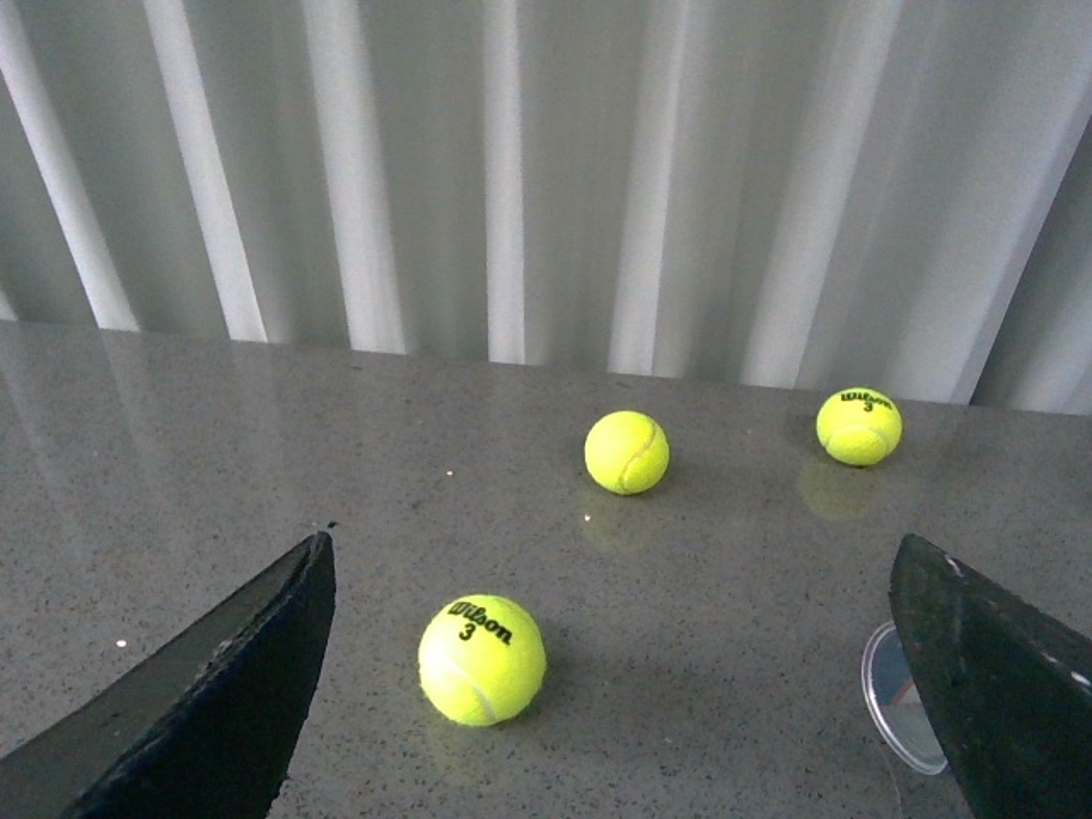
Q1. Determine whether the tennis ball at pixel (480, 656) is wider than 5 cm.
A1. Yes.

